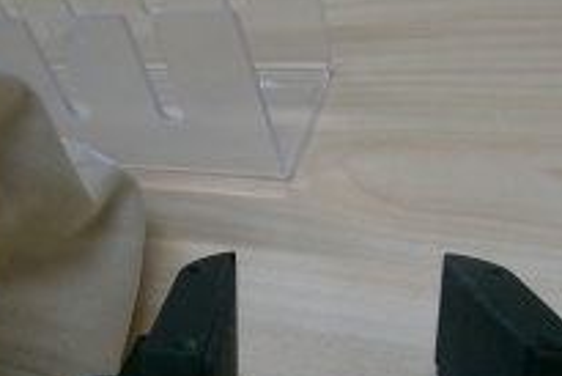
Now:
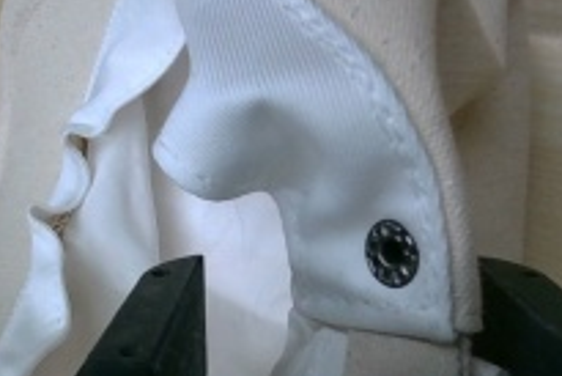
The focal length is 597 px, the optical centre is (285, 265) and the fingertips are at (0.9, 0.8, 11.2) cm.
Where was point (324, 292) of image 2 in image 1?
out of view
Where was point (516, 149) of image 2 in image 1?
[122, 283]
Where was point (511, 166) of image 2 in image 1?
[115, 292]
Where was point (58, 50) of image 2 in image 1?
out of view
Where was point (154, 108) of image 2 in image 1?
out of view
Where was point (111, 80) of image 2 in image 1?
out of view
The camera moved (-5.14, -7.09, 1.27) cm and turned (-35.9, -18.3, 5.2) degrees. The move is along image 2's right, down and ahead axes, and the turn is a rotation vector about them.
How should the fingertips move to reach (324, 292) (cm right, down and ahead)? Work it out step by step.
Match in image 1: out of view, so can't triangulate
Depth by eye: about 9.4 cm
Right of the camera = (x - centre x) * depth / focal length = (324 - 285) * 9.4 / 597 = 0.6 cm
Down from the camera = (y - centre y) * depth / focal length = (292 - 265) * 9.4 / 597 = 0.4 cm
Offset = (right, down, depth) - fingertips = (0.6, 0.4, 9.4) - (0.9, 0.8, 11.2) = (-0.3, -0.4, -1.8) cm
Would closing now pinch that exact spot? yes
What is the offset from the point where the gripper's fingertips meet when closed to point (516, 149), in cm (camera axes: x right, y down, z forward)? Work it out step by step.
Match in image 1: (122, 283)
Lens distortion: small
Corrected for the turn = (122, 283) rotated by (35.9, 18.3, -5.2) degrees = (294, -126)
Shift in y = -126 - 149 = -275 px
Pixels from centre = -126 - 265 = -391 px
Depth = (focal length * move down - pixels from centre * move ahead) / shift = (597 * (-7.09) - (-391) * 1.27) / (-275) = (-4232.73 - (-496.57)) / (-275) = -3736.16 / (-275) = 13.6 cm
Right of the camera = (x - centre x) * depth / focal length = (516 - 285) * 13.6 / 597 = 5.3 cm
Down from the camera = (y - centre y) * depth / focal length = (149 - 265) * 13.6 / 597 = -2.6 cm
Offset = (right, down, depth) - fingertips = (5.3, -2.6, 13.6) - (0.9, 0.8, 11.2) = (4.4, -3.4, 2.4) cm
Would closing now pinch that exact spot? no
